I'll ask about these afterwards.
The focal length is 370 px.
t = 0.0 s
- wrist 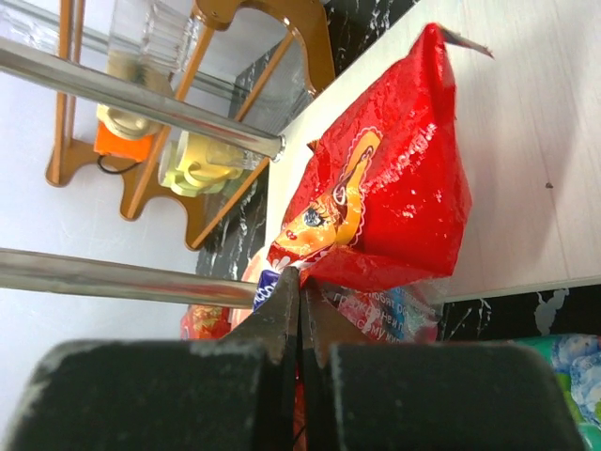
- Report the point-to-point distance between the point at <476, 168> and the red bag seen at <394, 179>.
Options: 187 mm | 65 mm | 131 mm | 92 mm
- 92 mm
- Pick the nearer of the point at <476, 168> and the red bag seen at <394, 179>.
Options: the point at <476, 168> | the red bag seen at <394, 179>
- the red bag seen at <394, 179>
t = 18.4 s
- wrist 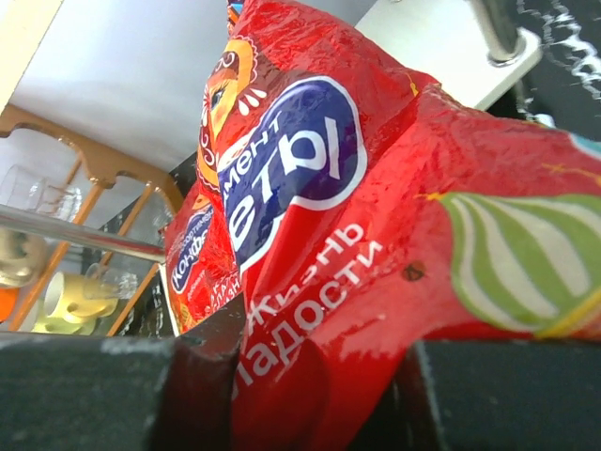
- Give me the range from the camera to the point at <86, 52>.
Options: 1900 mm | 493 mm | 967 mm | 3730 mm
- 493 mm
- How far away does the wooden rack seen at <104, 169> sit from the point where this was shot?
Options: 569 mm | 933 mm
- 569 mm
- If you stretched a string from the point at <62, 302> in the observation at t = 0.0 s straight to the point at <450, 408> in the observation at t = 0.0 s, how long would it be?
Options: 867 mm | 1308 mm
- 867 mm
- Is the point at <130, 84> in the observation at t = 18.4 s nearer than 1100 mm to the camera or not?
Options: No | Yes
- Yes
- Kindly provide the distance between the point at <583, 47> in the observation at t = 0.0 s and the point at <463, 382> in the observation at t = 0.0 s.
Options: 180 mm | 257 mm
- 180 mm
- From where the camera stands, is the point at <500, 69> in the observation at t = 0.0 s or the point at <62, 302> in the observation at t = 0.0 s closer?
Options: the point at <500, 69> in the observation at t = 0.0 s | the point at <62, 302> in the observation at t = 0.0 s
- the point at <500, 69> in the observation at t = 0.0 s
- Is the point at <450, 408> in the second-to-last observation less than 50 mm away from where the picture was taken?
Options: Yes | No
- Yes
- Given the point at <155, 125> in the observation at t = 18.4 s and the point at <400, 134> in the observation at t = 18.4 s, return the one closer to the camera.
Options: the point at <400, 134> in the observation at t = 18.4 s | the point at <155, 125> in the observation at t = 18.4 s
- the point at <400, 134> in the observation at t = 18.4 s
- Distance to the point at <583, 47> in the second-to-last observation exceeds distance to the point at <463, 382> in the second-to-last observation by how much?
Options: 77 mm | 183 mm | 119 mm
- 119 mm
